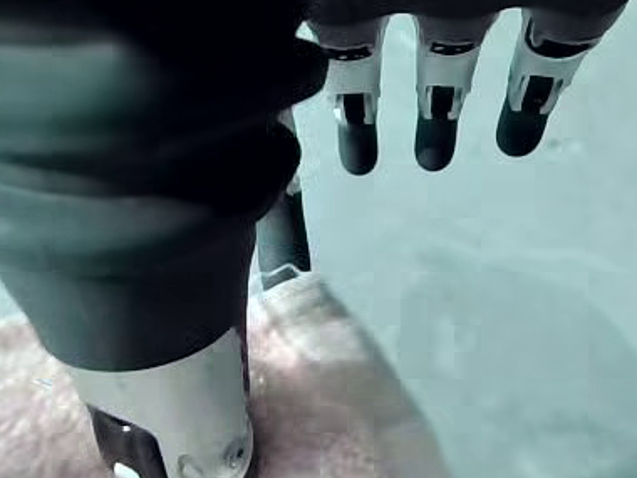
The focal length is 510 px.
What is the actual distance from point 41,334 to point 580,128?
0.388 m

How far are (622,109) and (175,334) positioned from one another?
1.474 ft

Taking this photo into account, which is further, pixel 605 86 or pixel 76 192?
pixel 605 86

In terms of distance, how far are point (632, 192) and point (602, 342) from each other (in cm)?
14.5

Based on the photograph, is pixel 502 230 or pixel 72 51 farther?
pixel 502 230

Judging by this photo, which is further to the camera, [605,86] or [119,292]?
[605,86]

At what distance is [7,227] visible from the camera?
0.173ft

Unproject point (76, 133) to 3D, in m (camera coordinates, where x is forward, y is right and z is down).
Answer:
(0.045, -0.020, -0.009)

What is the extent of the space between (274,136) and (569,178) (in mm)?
317

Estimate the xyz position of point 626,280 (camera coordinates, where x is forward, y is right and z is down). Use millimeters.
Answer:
(299, 191, 26)

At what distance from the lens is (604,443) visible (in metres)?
0.233

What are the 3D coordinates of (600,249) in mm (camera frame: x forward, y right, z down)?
(304, 178, 6)

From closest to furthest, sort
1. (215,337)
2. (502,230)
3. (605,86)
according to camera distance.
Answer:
(215,337), (502,230), (605,86)

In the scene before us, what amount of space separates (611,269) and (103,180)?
320 millimetres

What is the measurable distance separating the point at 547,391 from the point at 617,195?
0.586 ft

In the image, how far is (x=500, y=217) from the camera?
28.2 cm

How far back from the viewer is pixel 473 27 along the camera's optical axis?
0.109 metres

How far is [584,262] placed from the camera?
0.291 m

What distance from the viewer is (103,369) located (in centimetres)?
6.5

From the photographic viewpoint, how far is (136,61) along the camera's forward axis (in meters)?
0.043

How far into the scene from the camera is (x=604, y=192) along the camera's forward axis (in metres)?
0.337

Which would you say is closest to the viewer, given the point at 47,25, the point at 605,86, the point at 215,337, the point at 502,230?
the point at 47,25

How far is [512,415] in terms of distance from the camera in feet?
0.724
